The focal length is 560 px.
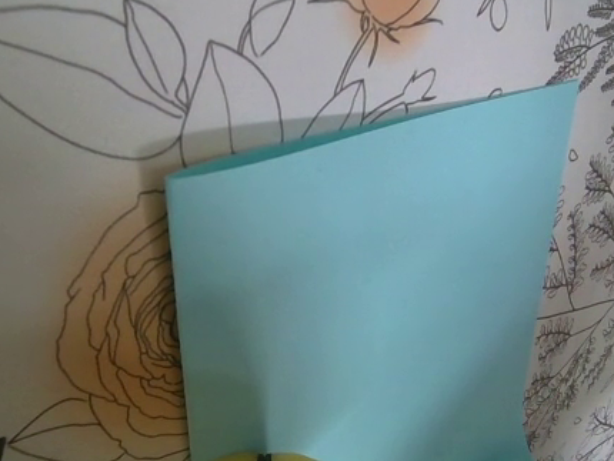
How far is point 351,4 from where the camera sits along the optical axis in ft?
0.255

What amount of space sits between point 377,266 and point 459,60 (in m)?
0.036

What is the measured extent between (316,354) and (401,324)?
0.83 inches

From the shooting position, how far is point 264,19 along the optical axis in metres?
0.070

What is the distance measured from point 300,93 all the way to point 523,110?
0.054 m

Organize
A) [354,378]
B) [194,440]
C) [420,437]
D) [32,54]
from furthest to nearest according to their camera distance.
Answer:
[420,437]
[354,378]
[194,440]
[32,54]

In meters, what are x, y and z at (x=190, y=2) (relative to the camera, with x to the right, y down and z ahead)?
(-0.013, -0.025, 0.063)

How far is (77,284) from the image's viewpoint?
0.062 m

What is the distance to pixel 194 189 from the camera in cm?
6.8

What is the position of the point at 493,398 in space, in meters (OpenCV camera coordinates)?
(0.045, 0.041, 0.138)

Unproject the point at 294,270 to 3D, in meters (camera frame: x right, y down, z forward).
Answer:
(-0.002, 0.006, 0.083)

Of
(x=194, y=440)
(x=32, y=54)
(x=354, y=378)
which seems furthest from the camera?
(x=354, y=378)

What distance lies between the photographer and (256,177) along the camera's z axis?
0.242 feet

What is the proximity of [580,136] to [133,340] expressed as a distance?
10.7cm

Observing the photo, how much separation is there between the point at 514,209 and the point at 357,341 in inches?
1.82

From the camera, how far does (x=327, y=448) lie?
0.101 metres

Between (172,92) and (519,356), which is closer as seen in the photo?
(172,92)

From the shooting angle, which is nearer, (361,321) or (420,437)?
(361,321)

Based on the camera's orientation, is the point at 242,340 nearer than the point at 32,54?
No

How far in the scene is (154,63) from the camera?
0.062 m

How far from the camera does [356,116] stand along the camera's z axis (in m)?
0.084

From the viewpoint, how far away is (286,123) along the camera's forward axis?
76mm

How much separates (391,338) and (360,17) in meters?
0.056
